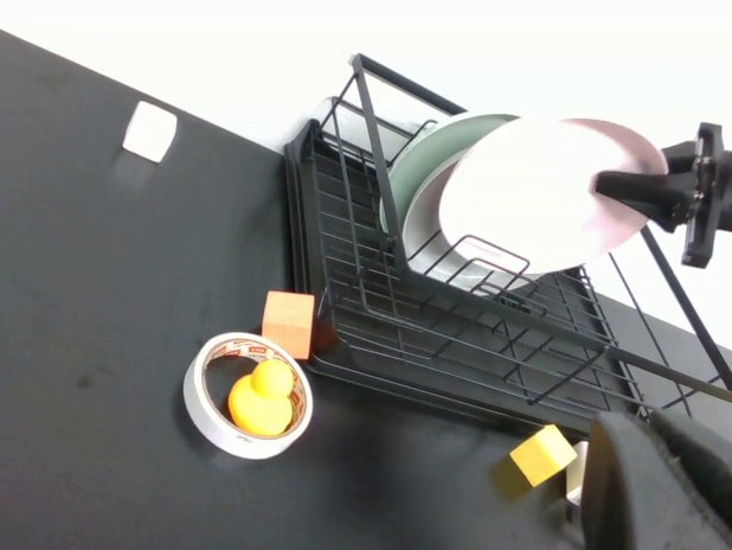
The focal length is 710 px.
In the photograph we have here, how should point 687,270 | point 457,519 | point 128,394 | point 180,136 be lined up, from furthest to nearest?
point 687,270, point 180,136, point 457,519, point 128,394

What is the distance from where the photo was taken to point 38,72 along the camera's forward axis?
64.5cm

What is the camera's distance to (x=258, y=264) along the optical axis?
639 millimetres

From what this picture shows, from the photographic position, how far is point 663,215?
59.8 centimetres

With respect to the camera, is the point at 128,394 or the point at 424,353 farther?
the point at 424,353

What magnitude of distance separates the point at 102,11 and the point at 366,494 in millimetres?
488

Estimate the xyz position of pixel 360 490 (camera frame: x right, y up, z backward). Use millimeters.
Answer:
(-4, -160, -531)

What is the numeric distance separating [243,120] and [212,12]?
11.6 centimetres

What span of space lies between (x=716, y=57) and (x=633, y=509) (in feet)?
2.636

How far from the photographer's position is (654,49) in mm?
750

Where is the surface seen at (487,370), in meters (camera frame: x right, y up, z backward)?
(0.121, -0.095, -0.713)

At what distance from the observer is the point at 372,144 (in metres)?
0.647

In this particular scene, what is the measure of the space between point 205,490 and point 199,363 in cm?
8.8

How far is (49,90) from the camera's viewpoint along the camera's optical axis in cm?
63.7

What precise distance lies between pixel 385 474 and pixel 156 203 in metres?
0.298

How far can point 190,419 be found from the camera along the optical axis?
490 mm

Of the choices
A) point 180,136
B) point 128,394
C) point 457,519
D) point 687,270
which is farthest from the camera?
point 687,270

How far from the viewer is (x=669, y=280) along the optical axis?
842mm

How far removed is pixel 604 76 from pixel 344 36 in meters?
0.282

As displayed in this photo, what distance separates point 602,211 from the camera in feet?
2.176

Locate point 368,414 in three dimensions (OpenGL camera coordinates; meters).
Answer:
(0.002, -0.115, -0.589)

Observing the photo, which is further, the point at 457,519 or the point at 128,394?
the point at 457,519

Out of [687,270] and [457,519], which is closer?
[457,519]
